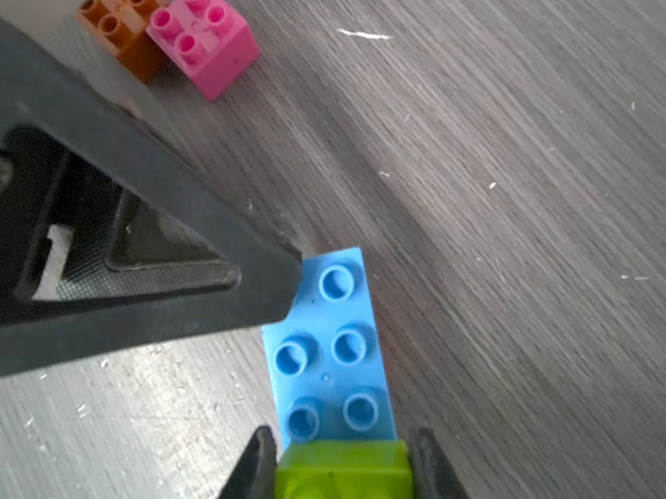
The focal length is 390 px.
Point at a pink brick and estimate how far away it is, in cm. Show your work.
Position in the image: (195, 28)
Endpoints: (175, 64), (234, 9)
Size in the image = √((234 − 175)² + (64 − 9)²) = 81 px
Physical size ≈ 3.1 cm
Distance = focal length × physical size ÷ size in the image = 390 × 3.1 ÷ 81 = 14.9 cm
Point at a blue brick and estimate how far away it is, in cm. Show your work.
Position in the image: (323, 345)
Endpoints: (268, 363), (378, 342)
Size in the image = √((378 − 268)² + (363 − 342)²) = 112 px
Physical size ≈ 3.0 cm
Distance = focal length × physical size ÷ size in the image = 390 × 3.0 ÷ 112 = 10.4 cm
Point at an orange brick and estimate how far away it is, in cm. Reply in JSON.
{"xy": [114, 14], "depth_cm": 15.9}
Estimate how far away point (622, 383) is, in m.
0.134
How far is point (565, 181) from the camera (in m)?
0.150
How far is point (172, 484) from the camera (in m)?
0.144
